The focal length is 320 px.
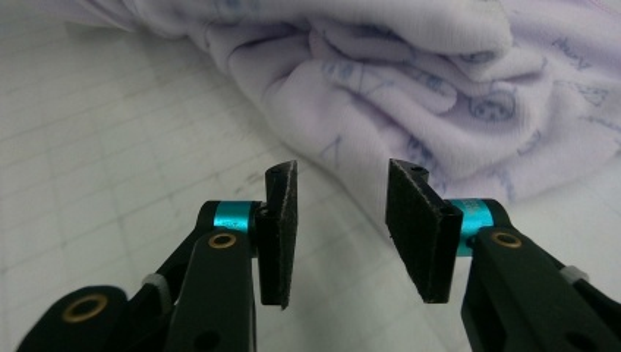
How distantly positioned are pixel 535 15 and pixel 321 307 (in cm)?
24.1

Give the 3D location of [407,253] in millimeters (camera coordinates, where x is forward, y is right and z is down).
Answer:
(88, 27, 21)

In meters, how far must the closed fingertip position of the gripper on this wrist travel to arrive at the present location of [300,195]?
0.038

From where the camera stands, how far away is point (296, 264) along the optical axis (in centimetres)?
13.1

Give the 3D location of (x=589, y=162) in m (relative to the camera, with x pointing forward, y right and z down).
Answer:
(0.156, 0.138, -0.007)

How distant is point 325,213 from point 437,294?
71 millimetres

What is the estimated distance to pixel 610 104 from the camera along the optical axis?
0.566ft

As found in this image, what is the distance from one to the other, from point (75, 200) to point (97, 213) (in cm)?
1.5

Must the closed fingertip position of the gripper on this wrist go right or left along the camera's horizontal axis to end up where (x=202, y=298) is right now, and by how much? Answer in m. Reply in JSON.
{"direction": "left", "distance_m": 0.027}

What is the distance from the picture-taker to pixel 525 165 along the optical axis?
0.508 feet

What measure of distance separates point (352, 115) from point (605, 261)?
12.4 cm

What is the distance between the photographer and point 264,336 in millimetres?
117

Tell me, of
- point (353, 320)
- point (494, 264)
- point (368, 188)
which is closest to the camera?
point (494, 264)

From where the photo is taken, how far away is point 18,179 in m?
0.154

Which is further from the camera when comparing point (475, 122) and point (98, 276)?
point (475, 122)

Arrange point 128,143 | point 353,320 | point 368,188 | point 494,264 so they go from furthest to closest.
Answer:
point 128,143, point 368,188, point 353,320, point 494,264

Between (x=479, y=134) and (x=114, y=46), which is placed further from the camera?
(x=114, y=46)

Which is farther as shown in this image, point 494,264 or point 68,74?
point 68,74

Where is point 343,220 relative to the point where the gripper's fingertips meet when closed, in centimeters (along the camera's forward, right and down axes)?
(2.8, 0.6, 1.1)

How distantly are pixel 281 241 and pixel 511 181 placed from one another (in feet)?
0.420

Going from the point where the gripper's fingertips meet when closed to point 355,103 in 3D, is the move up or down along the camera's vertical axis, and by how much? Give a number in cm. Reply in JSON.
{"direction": "up", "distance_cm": 4.3}

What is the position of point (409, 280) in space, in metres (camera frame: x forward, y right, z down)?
(0.126, 0.040, 0.041)

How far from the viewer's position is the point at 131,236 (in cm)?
13.8

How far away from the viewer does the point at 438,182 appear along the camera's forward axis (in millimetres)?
147

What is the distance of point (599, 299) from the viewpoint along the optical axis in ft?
0.186

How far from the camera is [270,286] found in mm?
79

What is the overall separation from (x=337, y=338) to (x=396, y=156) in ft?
0.271
